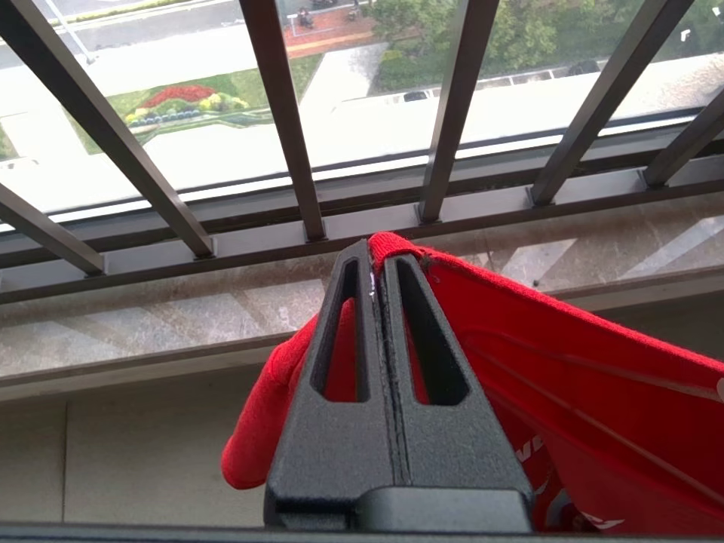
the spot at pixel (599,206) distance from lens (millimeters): 584
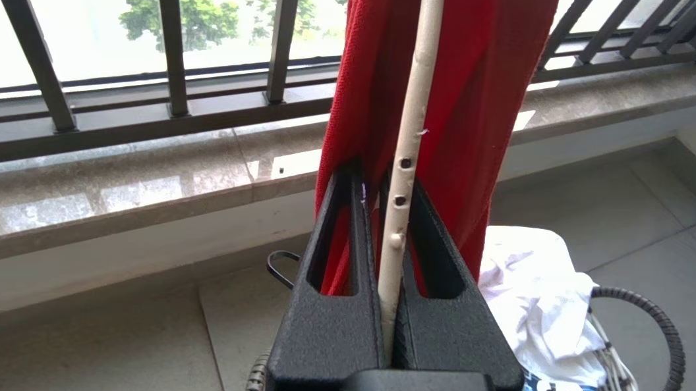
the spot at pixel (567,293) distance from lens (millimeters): 483
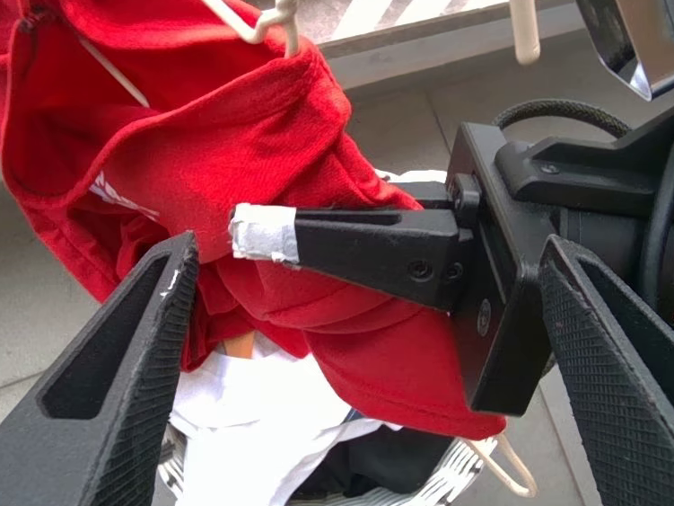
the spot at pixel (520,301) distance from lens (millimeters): 161
